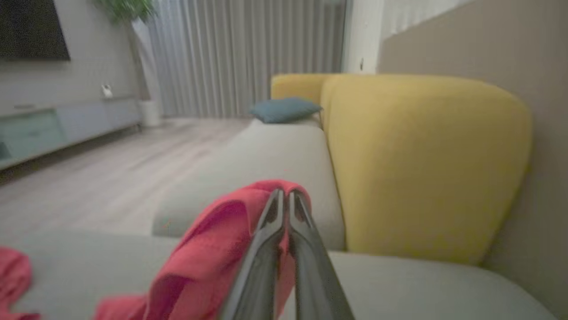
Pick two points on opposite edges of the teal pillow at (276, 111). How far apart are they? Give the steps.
True size ≈ 53.3 cm
Endpoints: (252, 114), (320, 107)
Size in pixels = sqrt((320 - 252)^2 + (114 - 107)^2) = 68 px
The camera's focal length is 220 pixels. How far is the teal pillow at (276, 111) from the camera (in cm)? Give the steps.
Depth = focal length * true size / size in pixels = 220 * 53.3 / 68 = 172.4 cm
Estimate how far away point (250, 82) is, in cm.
349.1
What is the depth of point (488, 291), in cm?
35.2
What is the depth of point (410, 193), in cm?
44.1
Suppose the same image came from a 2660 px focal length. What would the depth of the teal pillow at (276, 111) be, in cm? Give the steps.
Depth = focal length * true size / size in pixels = 2660 * 53.3 / 68 = 2085.0 cm
